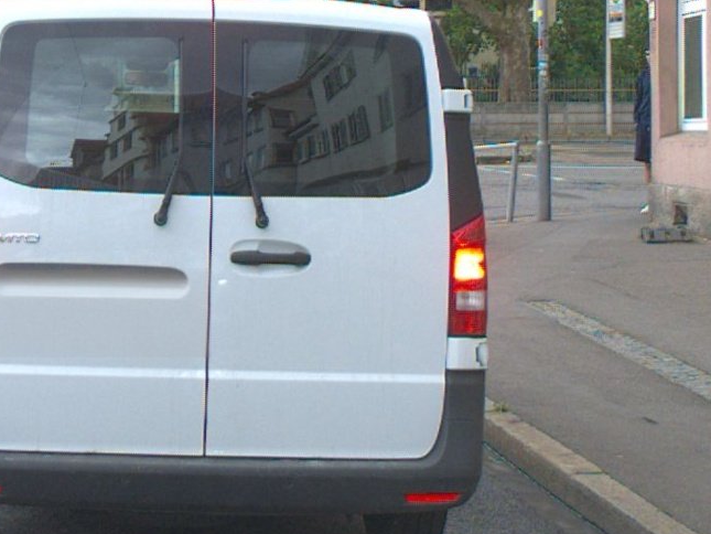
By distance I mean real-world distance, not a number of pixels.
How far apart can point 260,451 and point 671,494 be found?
221cm

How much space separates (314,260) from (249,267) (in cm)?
20

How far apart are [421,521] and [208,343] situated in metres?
0.85

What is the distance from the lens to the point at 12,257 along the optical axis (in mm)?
5361

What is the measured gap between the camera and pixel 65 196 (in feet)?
17.6

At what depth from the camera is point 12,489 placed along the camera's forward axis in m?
5.41

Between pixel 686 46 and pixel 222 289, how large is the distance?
48.6ft

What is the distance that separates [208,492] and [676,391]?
4716 millimetres

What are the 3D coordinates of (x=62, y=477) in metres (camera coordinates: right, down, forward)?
(-0.88, 0.61, 5.36)

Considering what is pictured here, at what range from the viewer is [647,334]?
11.9 metres

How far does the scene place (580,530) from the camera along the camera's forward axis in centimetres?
681

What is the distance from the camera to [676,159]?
757 inches

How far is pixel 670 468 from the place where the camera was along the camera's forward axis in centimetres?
762

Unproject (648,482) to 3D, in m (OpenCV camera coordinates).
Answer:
(1.13, 0.80, 7.29)

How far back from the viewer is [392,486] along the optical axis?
5500 millimetres

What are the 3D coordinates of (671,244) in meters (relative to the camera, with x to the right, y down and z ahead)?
(2.97, -0.22, 17.55)

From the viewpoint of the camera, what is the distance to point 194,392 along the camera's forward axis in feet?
18.0
